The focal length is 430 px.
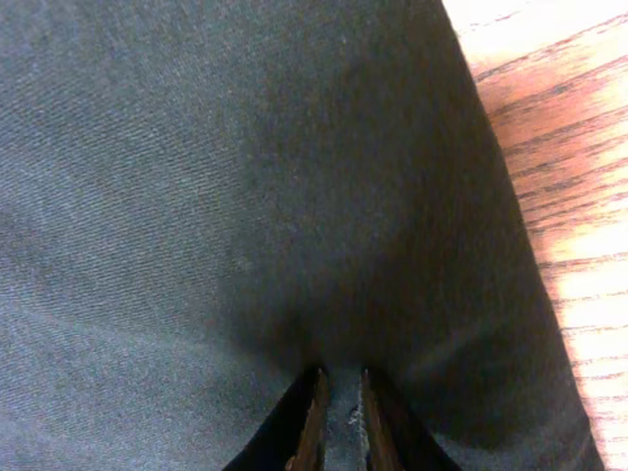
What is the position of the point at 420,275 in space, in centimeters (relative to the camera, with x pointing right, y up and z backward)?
(2.5, -0.9, -9.7)

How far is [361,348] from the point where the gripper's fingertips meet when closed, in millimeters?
12

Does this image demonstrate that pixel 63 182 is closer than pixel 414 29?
No

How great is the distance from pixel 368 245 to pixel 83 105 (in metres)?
0.072

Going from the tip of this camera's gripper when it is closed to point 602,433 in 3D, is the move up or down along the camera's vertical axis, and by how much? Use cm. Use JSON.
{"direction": "down", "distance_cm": 1.8}

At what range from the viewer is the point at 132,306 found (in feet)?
0.368

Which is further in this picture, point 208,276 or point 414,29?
point 208,276

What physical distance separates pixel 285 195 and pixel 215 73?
3.0 cm

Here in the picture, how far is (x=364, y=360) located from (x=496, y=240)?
0.043m

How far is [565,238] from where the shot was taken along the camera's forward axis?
0.094 meters

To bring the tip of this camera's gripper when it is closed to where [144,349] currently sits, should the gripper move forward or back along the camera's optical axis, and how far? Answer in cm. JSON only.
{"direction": "forward", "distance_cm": 2.1}

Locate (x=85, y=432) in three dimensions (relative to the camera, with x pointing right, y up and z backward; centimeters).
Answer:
(-6.7, -5.8, -12.9)

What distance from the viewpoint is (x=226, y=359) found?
0.112 meters

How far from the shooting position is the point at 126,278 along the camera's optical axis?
0.110 metres

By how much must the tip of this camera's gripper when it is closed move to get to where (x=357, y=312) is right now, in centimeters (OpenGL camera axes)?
(0.5, 1.6, -0.6)

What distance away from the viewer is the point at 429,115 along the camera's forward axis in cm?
8.9

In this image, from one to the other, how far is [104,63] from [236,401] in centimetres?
8.8

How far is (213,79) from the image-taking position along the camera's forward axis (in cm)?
9.3

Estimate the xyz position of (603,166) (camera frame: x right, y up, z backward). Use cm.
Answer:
(6.3, 1.5, -8.7)

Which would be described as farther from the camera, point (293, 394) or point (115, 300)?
point (115, 300)

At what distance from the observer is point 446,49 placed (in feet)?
0.281

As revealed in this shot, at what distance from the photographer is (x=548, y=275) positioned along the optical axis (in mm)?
98

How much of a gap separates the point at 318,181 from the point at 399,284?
3.0 cm

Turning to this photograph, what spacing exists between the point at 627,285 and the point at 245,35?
10.2cm

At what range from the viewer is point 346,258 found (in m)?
0.098
